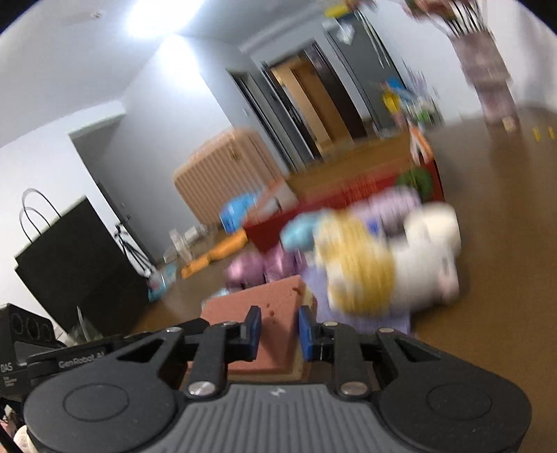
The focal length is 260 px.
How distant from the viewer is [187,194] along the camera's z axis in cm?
78.4

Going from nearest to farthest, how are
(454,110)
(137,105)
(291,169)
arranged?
(454,110) → (137,105) → (291,169)

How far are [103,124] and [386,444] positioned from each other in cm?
404.7

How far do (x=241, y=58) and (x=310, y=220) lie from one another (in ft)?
15.170

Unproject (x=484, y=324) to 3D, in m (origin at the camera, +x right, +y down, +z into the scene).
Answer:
(0.153, 0.055, 0.144)

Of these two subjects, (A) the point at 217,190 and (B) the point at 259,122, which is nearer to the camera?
(A) the point at 217,190

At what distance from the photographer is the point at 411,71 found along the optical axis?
5.454ft

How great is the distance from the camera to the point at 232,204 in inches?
26.19

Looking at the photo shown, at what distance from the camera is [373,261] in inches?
7.20

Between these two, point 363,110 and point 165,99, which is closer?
point 165,99

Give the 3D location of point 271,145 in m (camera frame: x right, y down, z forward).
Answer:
(-0.132, -1.492, 3.471)

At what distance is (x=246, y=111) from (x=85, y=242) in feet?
10.516

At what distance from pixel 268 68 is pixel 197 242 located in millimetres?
4168

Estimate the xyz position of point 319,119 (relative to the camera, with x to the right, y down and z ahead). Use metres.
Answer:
(0.717, -2.437, 4.328)

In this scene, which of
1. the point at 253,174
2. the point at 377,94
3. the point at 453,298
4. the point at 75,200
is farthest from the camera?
the point at 377,94

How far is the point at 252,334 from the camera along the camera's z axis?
10.1 centimetres

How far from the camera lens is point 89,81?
1.847 m

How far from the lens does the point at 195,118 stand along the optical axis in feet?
8.893

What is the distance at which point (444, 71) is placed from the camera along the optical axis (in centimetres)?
100.6

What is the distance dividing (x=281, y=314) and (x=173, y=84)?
3415 mm

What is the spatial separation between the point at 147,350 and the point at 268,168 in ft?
2.356

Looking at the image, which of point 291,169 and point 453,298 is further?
point 291,169

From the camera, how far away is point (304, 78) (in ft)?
12.984
